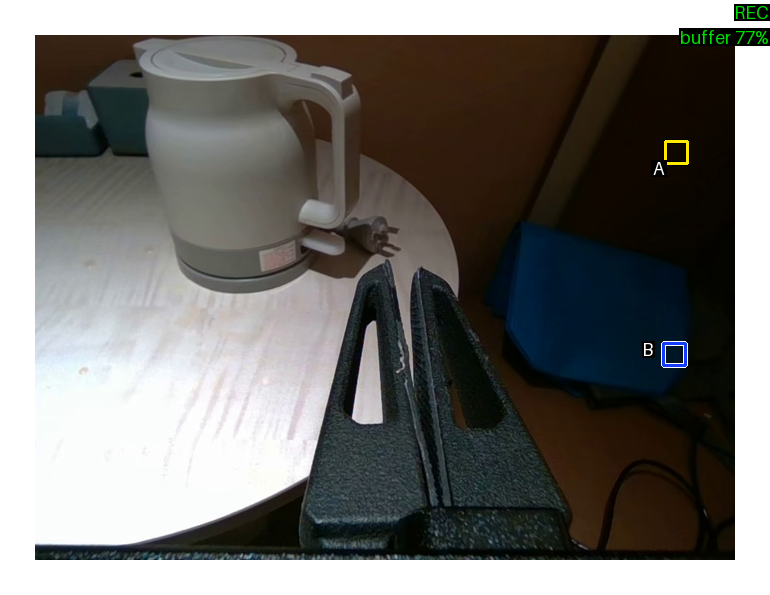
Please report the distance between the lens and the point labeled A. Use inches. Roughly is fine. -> about 28 in
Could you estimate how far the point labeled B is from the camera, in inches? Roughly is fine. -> about 28 in
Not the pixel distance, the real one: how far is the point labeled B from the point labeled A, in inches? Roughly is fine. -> about 12 in
